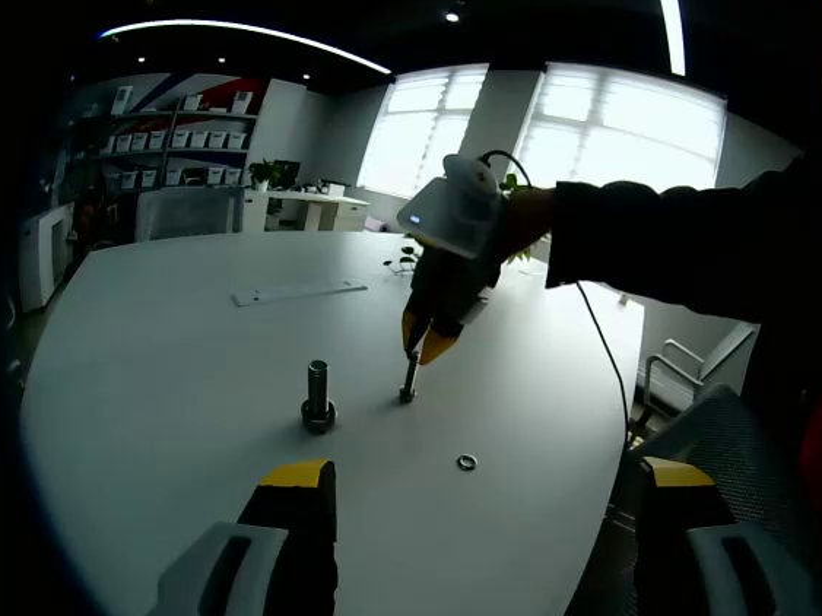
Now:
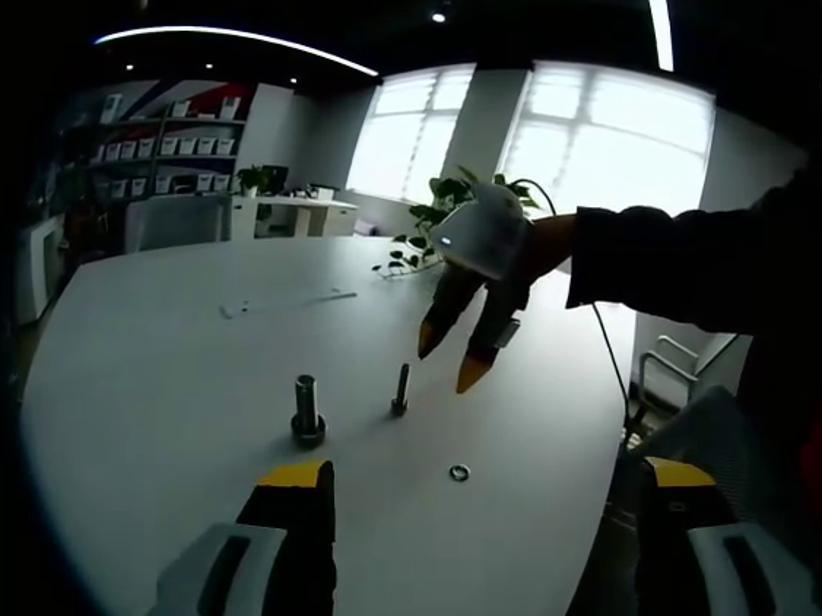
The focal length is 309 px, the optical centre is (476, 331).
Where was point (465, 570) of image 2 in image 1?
[468, 556]
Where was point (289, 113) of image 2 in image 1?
[302, 109]
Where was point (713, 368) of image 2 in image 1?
[718, 372]
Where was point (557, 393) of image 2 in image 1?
[563, 390]
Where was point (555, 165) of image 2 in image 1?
[566, 167]
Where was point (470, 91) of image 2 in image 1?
[483, 91]
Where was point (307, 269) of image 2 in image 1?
[318, 262]
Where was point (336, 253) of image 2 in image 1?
[347, 247]
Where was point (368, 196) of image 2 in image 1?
[379, 193]
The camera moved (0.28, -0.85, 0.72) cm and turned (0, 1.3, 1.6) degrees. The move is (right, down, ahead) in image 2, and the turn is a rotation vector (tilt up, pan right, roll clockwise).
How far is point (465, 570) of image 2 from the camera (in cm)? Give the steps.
In image 1: (468, 556)
Lens distortion: too large to triangulate
Depth by eye ~ 18.2 cm
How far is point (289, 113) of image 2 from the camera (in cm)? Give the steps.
In image 1: (302, 109)
Lens distortion: too large to triangulate
Depth by eye ~ 317.7 cm
